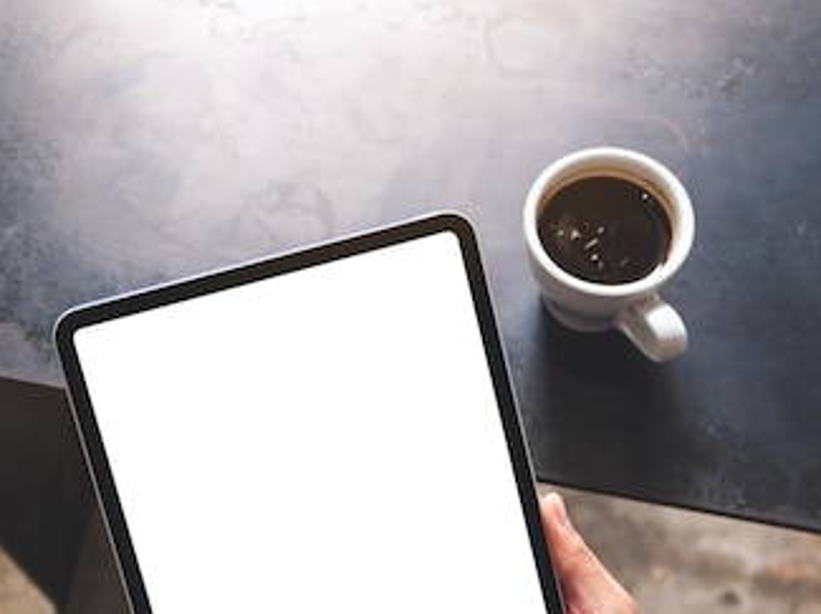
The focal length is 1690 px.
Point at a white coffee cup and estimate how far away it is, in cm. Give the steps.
Pixel: (627, 264)
Edge pixels: (584, 150), (647, 357)
Size in the image = sqrt((647 - 584)^2 + (357 - 150)^2) = 216 px
Actual size: about 9.8 cm
Depth = focal length * actual size / size in the image = 1690 * 9.8 / 216 = 76.7 cm
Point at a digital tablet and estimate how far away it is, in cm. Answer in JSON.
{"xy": [329, 534], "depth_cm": 75.0}
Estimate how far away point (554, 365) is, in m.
0.814
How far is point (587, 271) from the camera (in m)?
0.778
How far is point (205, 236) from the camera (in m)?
0.834
